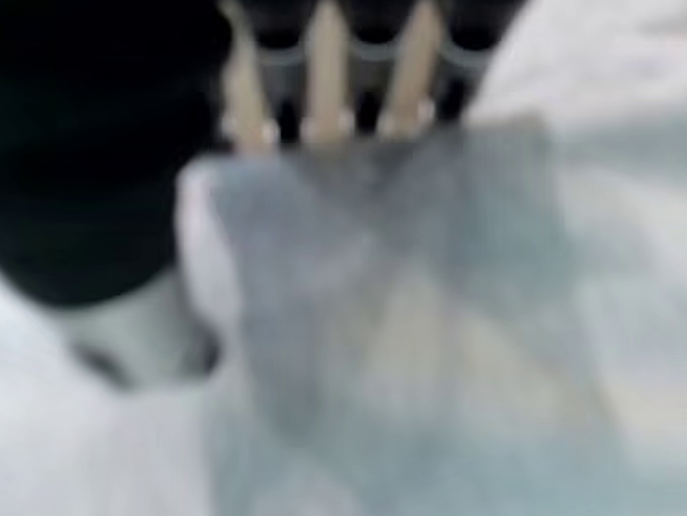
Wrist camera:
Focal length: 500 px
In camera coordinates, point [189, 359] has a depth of 4.1in.
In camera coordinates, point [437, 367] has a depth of 5.0in.
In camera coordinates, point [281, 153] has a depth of 4.8in.
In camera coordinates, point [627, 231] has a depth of 5.5in.
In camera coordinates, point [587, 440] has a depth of 5.0in.
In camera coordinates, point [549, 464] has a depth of 4.9in.
